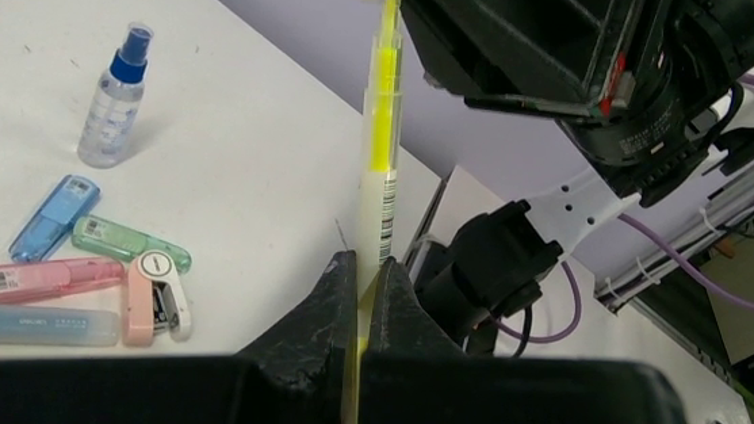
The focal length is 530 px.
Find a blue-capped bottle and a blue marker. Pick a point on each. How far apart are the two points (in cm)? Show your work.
Blue-capped bottle: pixel (111, 118), depth ≈ 40.3 cm
Blue marker: pixel (75, 197), depth ≈ 39.0 cm
Offset in the image plane ≈ 6.4 cm
Depth offset = 40.3 - 39.0 = 1.3 cm
Total distance = √(offset in the image plane² + depth offset²) = √(6.4² + 1.3²) = 6.5 cm
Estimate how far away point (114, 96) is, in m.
0.390
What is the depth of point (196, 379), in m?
0.034
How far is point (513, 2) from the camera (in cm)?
15.0
